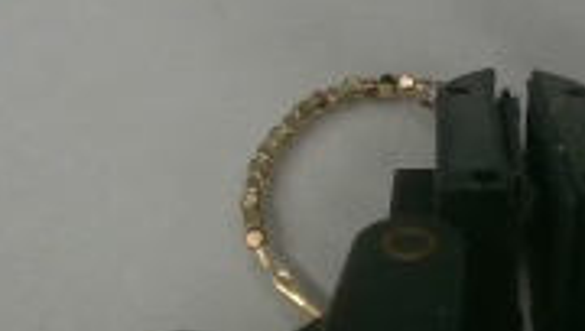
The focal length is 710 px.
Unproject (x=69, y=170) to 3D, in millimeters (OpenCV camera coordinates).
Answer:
(-36, 0, 129)

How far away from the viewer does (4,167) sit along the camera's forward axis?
0.434 feet

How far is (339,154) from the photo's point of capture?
11.9cm

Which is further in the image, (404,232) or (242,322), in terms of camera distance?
(242,322)

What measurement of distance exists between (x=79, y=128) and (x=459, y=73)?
0.218ft

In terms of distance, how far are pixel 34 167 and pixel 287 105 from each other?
44 mm

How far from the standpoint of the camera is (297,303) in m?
0.112

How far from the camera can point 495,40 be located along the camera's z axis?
0.120 m

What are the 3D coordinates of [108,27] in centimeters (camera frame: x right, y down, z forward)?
(-3.3, -2.6, 13.8)

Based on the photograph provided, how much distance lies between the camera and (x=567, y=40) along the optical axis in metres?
0.117

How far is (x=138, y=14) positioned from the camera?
13.7cm

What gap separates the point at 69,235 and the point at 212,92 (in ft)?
0.106

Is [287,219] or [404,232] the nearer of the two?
[404,232]

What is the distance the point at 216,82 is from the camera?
0.129 meters

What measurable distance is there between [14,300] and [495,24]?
90 mm

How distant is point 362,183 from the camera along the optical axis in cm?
11.7

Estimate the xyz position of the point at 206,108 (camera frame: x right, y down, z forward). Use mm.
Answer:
(-14, -10, 128)

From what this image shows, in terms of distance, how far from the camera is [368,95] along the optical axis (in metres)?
0.121

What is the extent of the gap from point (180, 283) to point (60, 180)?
0.029m

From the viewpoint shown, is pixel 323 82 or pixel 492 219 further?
pixel 323 82

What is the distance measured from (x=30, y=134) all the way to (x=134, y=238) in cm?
2.8
